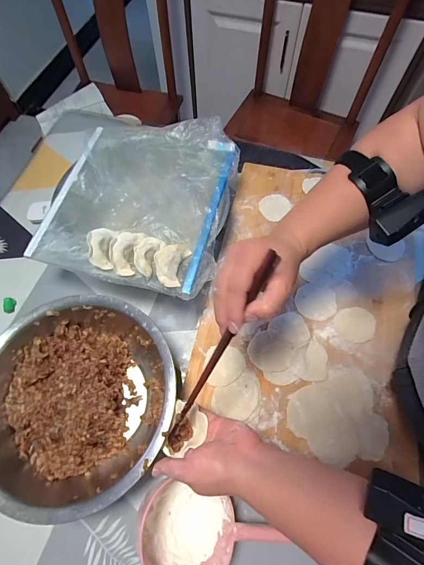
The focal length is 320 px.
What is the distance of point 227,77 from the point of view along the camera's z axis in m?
1.32

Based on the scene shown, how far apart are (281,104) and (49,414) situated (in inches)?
53.59

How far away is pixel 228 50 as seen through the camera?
48.91 inches

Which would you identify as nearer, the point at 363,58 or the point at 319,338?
the point at 319,338

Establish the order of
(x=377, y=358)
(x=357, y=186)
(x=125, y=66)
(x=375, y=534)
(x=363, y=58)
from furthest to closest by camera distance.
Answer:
(x=125, y=66)
(x=363, y=58)
(x=377, y=358)
(x=357, y=186)
(x=375, y=534)

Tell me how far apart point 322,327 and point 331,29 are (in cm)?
106.6

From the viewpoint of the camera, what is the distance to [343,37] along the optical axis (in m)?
1.08

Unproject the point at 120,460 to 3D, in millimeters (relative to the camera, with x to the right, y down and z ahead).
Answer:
(-124, 242, 430)

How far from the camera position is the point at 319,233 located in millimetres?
345

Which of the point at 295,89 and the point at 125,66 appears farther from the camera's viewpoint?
the point at 125,66

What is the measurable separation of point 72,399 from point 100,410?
0.145 feet

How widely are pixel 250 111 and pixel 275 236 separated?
1145 mm

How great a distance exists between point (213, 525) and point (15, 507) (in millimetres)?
236

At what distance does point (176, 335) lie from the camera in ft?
1.76

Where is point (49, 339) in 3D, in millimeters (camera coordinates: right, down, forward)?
(-254, 89, 495)

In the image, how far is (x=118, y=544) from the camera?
1.371 feet

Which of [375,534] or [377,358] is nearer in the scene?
[375,534]

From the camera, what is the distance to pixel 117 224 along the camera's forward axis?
52.0cm

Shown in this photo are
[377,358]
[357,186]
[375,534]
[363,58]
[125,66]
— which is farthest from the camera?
[125,66]

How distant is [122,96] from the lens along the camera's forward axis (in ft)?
4.34

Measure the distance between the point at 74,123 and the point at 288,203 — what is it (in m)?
0.57

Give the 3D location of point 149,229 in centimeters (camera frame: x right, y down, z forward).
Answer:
(-9.9, -8.3, 49.7)

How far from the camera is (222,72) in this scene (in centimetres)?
130.3
